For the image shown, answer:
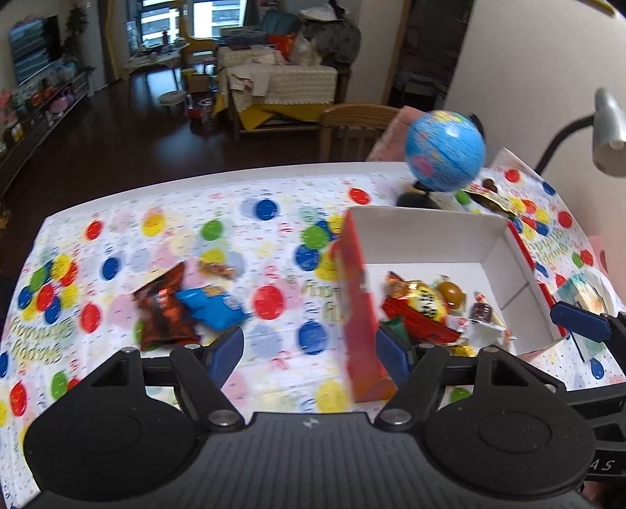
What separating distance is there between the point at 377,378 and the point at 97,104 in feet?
13.115

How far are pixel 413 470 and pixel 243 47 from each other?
271.3 centimetres

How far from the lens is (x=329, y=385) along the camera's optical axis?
31.1 centimetres

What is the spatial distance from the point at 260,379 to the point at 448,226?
1.053ft

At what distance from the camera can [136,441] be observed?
0.148ft

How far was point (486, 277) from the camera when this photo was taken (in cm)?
43.6

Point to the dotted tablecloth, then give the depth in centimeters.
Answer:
[274, 243], 43.4 centimeters

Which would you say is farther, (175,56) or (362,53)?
(175,56)

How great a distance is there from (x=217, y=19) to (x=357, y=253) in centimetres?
469.9

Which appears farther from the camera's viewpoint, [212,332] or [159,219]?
[159,219]

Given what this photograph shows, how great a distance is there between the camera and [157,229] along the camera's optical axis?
16.89 inches

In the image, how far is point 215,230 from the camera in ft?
1.444

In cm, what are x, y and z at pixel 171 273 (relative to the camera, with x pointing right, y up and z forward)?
(-16.4, -1.5, 32.0)

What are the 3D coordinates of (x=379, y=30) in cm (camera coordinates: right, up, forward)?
(47.0, 154.8, 147.5)

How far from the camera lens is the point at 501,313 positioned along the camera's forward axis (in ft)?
1.286

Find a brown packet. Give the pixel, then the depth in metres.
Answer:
[162,309], 0.293 metres

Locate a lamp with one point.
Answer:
[608, 133]

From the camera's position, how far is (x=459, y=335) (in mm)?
298

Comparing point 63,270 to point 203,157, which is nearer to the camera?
point 63,270

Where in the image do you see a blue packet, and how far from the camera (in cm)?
(213, 307), 31.7 cm

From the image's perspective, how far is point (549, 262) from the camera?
18.67 inches
